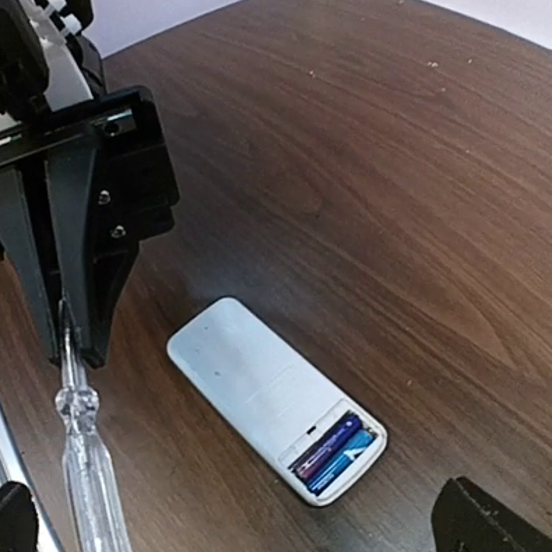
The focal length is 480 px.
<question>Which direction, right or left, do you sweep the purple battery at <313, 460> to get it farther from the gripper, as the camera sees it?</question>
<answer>Right</answer>
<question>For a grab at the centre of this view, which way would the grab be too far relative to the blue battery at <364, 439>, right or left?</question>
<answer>Left</answer>
